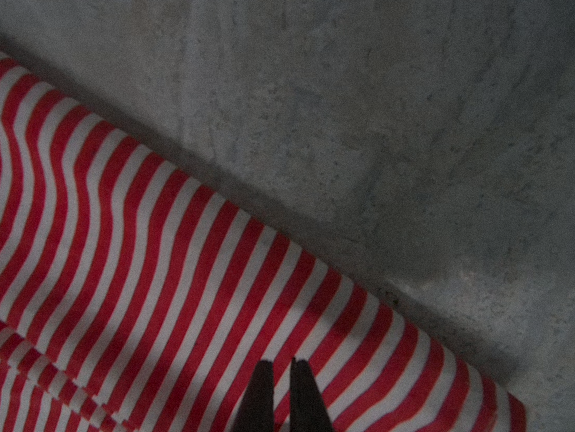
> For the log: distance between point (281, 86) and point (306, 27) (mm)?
17
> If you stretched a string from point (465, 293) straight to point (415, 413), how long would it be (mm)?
37
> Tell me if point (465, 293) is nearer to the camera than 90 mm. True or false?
false
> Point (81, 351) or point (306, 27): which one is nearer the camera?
point (306, 27)
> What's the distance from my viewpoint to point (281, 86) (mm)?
103
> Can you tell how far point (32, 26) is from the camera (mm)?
107
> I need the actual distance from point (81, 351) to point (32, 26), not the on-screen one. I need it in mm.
106
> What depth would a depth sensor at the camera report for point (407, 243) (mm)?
114
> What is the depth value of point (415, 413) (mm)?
111
